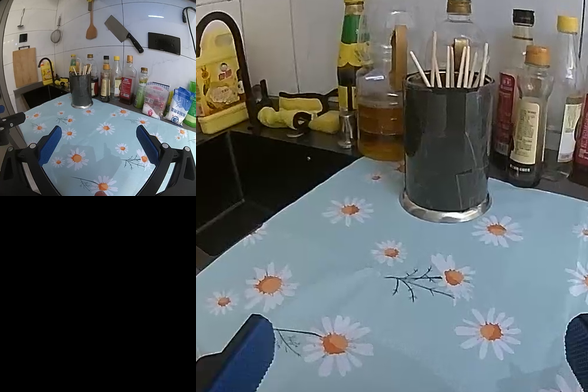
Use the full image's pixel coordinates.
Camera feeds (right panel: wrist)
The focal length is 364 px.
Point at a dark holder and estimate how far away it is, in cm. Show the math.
Location: (447, 150)
Opposite edges: (404, 147), (487, 149)
Size in the image = √((487 − 404)² + (149 − 147)²) = 83 px
True size ≈ 9.5 cm
Depth = focal length × true size / size in the image = 364 × 9.5 / 83 = 41.7 cm
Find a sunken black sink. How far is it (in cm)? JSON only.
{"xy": [201, 192], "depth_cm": 72.0}
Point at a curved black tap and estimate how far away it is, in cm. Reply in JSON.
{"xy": [239, 54], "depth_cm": 64.4}
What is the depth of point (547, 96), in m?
0.443
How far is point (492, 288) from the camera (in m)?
0.342
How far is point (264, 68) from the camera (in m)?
0.801
